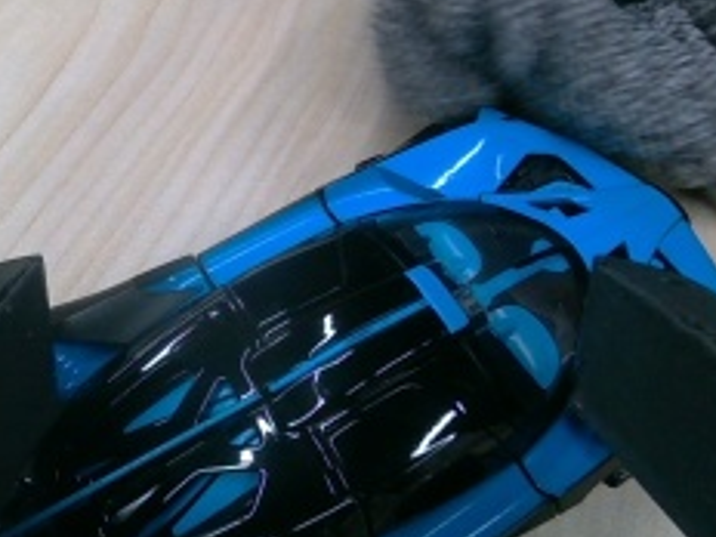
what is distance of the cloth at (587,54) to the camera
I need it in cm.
14.2 cm
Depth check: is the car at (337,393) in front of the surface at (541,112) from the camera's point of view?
yes
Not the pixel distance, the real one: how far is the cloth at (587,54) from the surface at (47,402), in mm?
121 mm
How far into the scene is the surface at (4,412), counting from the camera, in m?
0.070 m
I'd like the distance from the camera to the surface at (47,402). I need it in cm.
8.0 cm
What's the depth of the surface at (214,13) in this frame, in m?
0.174 m
